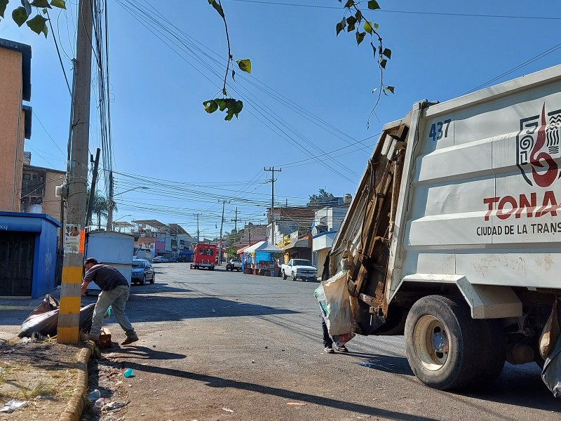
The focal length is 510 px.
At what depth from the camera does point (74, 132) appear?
8.55m

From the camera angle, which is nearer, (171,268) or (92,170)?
(92,170)

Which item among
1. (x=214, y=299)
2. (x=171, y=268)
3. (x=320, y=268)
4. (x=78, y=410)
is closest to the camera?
(x=78, y=410)

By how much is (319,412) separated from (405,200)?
270cm

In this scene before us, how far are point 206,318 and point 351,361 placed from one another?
255 inches

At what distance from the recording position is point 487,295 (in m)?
5.11

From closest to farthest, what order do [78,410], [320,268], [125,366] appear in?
1. [78,410]
2. [125,366]
3. [320,268]

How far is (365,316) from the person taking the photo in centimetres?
711

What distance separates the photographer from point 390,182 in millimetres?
6895

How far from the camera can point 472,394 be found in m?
5.52

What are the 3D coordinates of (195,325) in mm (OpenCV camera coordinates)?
(-1963, 2664, 11914)

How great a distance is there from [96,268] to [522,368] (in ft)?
22.0

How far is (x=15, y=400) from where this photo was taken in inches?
190

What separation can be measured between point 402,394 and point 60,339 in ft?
17.5

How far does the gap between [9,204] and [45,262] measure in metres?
10.2

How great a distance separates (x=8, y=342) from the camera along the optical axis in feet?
26.6

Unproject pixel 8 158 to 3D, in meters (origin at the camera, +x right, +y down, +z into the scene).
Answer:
(-14.50, -2.79, 27.36)

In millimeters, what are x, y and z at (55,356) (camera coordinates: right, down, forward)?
(-3060, 1985, 6961)

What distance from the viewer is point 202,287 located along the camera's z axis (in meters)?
26.7

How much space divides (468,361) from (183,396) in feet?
9.95

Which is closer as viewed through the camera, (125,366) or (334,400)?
(334,400)

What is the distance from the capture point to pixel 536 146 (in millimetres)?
4781

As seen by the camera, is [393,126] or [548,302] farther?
[393,126]
